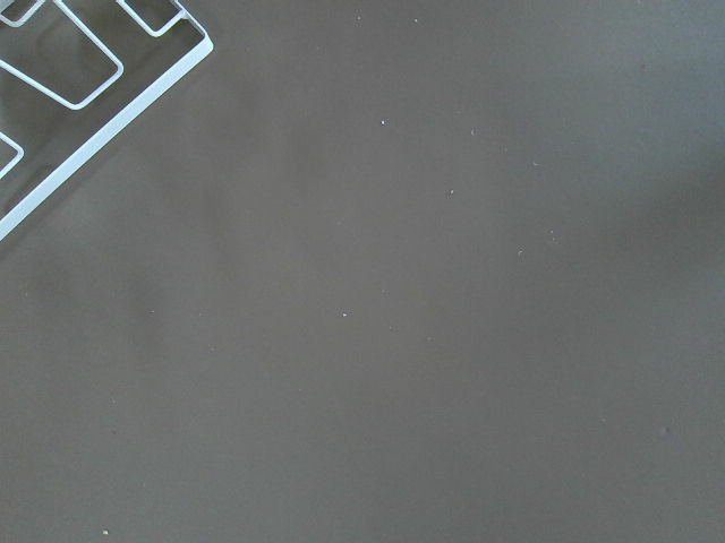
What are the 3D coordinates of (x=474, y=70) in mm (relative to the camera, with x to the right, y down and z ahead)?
(76, -140, 362)

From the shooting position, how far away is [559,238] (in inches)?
13.73

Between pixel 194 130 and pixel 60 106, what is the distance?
0.313 ft

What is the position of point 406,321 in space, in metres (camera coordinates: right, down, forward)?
(0.028, 0.031, 0.345)

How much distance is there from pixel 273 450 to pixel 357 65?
26.5 centimetres

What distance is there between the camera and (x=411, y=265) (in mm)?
349

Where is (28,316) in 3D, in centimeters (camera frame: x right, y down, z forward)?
(-22.2, 2.8, 34.9)

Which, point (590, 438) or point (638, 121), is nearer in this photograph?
point (590, 438)

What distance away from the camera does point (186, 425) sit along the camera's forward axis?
0.34 metres

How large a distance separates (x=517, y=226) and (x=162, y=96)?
0.26 metres

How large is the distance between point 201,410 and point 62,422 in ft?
0.30

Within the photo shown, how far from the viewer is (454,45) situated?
1.195 ft

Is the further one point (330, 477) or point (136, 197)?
point (136, 197)

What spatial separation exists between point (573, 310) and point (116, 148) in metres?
0.33

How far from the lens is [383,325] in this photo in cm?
34.5

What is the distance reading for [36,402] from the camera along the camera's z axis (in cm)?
34.3

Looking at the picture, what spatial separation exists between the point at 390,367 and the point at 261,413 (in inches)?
3.48

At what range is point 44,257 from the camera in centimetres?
35.3

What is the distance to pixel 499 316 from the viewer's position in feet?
1.13

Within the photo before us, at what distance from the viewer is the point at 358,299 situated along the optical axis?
347 millimetres
